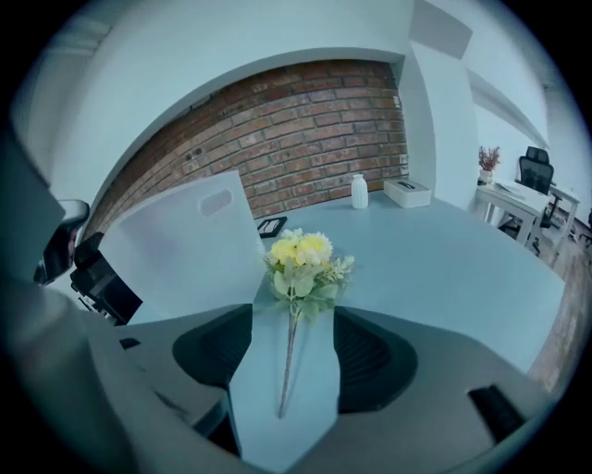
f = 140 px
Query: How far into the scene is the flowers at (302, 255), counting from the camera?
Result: 22.6 cm
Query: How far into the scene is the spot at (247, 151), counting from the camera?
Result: 56.8 cm
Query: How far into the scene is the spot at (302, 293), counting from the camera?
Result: 19.7 cm
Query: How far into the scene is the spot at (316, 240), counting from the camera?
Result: 24.7 cm
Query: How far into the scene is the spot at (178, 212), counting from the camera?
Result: 13.0 cm
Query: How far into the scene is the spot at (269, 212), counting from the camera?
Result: 71.1 cm
